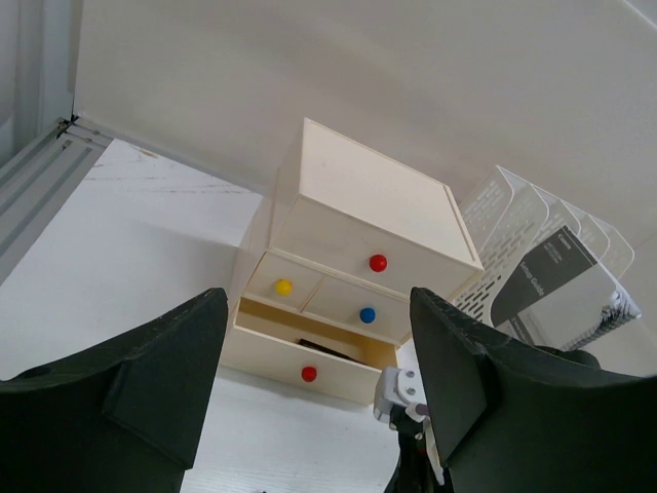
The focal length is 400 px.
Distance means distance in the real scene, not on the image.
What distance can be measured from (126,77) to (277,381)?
21.02 inches

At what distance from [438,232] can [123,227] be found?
0.421 meters

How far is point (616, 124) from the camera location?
28.08 inches

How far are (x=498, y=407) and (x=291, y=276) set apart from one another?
1.254ft

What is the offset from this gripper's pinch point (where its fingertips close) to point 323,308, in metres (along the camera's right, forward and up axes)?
(-0.003, 0.333, -0.051)

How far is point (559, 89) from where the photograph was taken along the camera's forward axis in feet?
2.194

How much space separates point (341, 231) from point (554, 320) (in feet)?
1.451

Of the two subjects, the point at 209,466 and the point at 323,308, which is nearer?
the point at 209,466

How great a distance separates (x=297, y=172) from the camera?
0.416m

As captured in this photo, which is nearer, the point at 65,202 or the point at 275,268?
the point at 275,268

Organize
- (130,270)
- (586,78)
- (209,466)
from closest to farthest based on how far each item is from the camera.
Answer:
1. (209,466)
2. (130,270)
3. (586,78)

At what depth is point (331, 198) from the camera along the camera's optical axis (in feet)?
1.296

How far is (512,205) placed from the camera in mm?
699

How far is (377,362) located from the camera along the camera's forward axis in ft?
1.843

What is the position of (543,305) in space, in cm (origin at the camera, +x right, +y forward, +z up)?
(35.3, 66.4, -8.9)

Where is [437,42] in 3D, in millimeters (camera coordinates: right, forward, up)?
(165, 616, 324)

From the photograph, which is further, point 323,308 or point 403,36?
point 403,36

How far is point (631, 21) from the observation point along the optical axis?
1.982 feet

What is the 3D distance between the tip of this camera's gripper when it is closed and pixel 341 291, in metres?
0.316

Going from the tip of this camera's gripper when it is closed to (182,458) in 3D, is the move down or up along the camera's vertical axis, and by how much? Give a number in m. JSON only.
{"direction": "down", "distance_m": 0.039}

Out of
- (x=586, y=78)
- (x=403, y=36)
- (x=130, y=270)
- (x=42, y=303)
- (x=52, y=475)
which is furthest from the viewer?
(x=586, y=78)

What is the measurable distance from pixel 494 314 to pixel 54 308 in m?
0.661

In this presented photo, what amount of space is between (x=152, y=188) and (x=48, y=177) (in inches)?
5.40

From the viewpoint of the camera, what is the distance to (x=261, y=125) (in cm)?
69.7

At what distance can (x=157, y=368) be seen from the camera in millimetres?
92

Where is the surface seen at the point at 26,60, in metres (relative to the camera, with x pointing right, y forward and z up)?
(-0.501, 0.653, 0.315)

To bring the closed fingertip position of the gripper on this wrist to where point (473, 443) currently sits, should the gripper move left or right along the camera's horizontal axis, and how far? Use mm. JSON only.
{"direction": "right", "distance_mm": 36}
